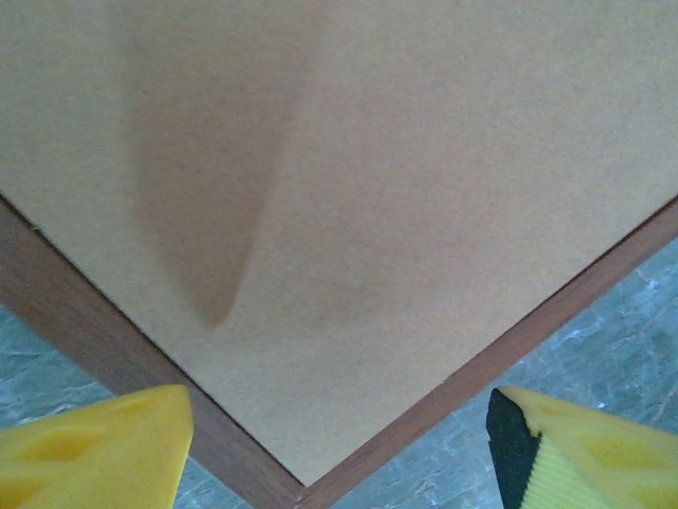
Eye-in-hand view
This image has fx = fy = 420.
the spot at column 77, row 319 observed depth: 3.8 inches
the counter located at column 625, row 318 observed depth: 7.2 inches
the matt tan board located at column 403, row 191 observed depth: 4.6 inches
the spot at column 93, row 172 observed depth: 3.5 inches
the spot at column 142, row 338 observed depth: 4.1 inches
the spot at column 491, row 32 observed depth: 4.3 inches
